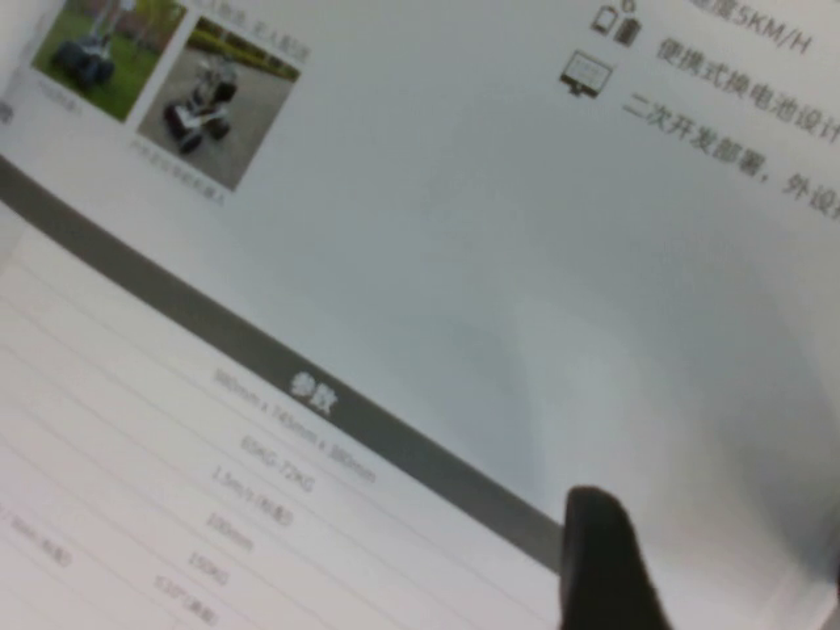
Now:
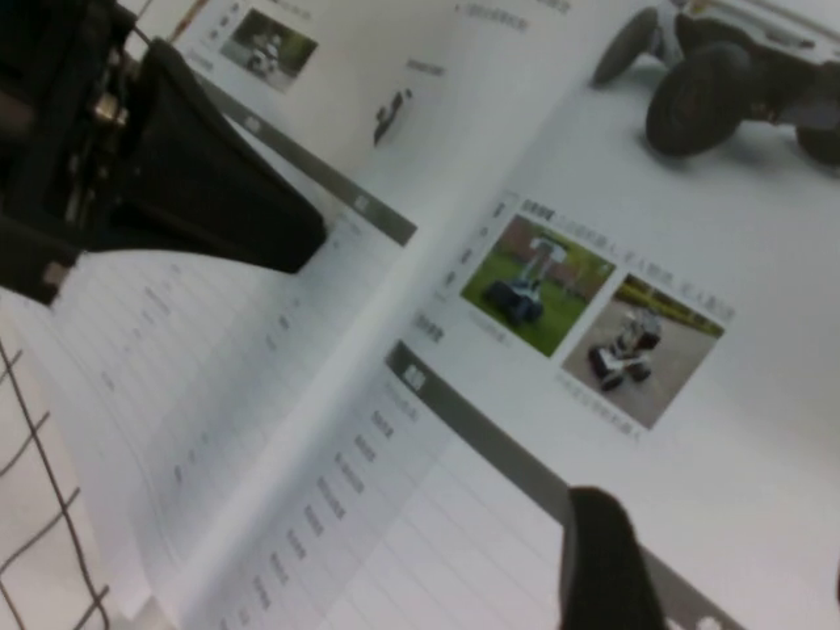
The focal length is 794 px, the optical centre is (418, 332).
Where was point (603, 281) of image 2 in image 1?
[174, 28]
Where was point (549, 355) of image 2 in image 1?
[122, 119]
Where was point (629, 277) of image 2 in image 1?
[201, 21]
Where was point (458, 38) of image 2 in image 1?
out of view
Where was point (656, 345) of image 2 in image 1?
[234, 96]
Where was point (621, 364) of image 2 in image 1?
[199, 121]
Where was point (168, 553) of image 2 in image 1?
out of view
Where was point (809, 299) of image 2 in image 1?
[378, 29]
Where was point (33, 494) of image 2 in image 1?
out of view
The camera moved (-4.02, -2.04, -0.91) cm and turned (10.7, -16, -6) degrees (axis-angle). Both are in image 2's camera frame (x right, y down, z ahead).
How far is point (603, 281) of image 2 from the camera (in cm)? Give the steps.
In image 1: (174, 28)
Lens distortion: small
Without the rotation = (174, 28) rotated by (-10.7, 16, 6) degrees = (432, 187)
Shift in x = 432 - 603 = -171 px
Pixels from centre = 432 - 418 = 14 px
Depth = (focal length * move right - pixels from centre * move ahead) / shift = (794 * (-4.02) - 14 * (-0.91)) / (-171) = (-3191.88 - (-12.74)) / (-171) = -3179.14 / (-171) = 18.6 cm
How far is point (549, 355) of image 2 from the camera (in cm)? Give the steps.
In image 1: (122, 119)
Lens distortion: small
Without the rotation = (122, 119) rotated by (-10.7, 16, 6) degrees = (376, 264)
Shift in x = 376 - 549 = -173 px
Pixels from centre = 376 - 418 = -42 px
Depth = (focal length * move right - pixels from centre * move ahead) / shift = (794 * (-4.02) - (-42) * (-0.91)) / (-173) = (-3191.88 - 38.22) / (-173) = -3230.1 / (-173) = 18.7 cm
